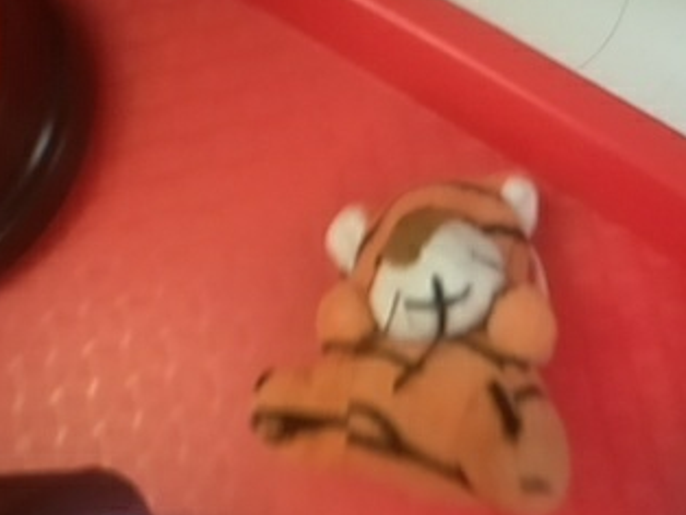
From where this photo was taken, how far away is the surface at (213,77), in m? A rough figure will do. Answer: 0.17 m.
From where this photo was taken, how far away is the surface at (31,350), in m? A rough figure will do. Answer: 0.16 m.
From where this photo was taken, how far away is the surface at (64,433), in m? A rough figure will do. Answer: 0.15 m.
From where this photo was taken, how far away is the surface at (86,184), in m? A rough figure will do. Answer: 0.16 m.
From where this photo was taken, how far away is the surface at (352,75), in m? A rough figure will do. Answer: 0.16 m.
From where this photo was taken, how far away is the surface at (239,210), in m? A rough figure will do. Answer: 0.16 m.
